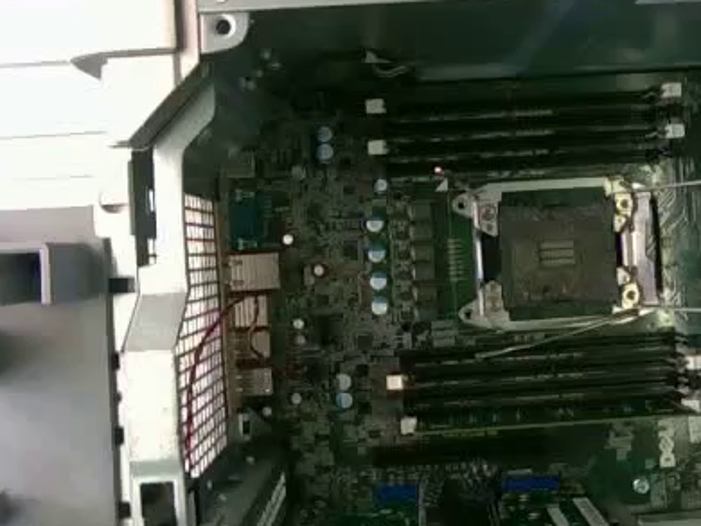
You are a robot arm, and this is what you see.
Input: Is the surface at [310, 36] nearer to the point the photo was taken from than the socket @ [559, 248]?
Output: Yep.
